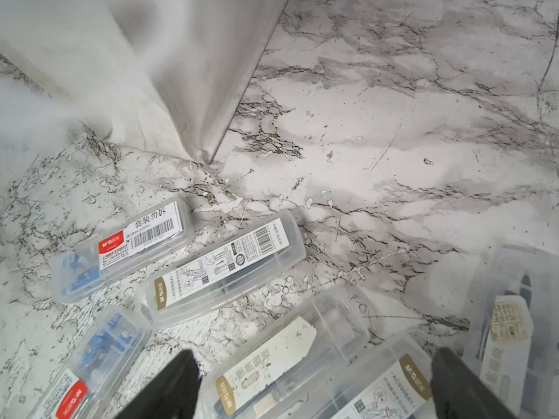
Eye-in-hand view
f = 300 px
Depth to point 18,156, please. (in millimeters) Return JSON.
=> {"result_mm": 396}
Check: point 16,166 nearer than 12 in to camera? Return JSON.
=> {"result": false}
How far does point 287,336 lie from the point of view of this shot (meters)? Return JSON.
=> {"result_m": 0.205}
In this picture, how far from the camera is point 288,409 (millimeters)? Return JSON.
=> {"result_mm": 205}
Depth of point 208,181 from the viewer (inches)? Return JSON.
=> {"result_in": 11.8}
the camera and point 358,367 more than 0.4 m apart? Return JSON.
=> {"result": false}
